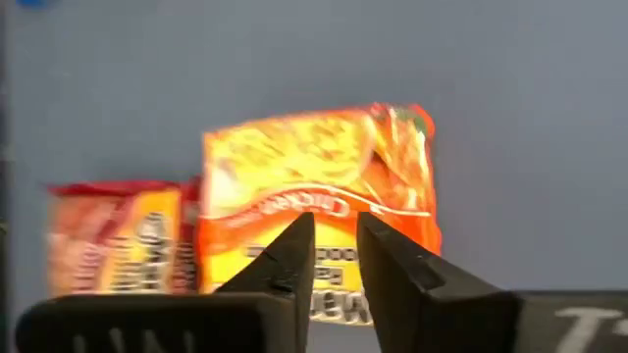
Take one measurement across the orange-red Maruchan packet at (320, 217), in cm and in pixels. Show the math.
True size: about 12.6 cm
Edges: (200, 225), (435, 210)
Size in pixels = sqrt((435 - 200)^2 + (225 - 210)^2) = 235 px
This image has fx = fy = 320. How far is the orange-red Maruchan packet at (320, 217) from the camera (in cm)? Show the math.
Distance from the camera = focal length * true size / size in pixels = 320 * 12.6 / 235 = 17.2 cm
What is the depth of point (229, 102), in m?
0.227
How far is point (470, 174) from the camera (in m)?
0.170
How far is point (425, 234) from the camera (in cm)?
14.7
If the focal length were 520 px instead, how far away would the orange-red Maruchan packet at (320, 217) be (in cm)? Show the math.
Distance from the camera = focal length * true size / size in pixels = 520 * 12.6 / 235 = 27.9 cm
